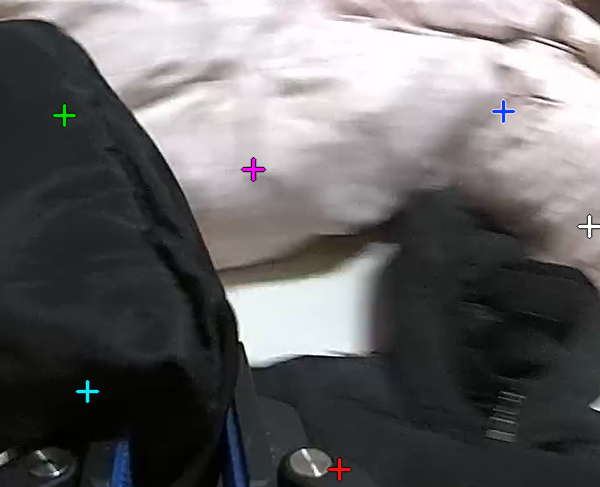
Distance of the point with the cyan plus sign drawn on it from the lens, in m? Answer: 0.078m
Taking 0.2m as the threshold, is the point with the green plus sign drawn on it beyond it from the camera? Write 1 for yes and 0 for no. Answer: 0
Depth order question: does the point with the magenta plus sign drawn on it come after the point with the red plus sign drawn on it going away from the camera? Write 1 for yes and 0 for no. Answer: 1
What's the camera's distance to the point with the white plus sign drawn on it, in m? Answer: 0.606m
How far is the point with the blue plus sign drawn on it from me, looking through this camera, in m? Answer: 0.590m
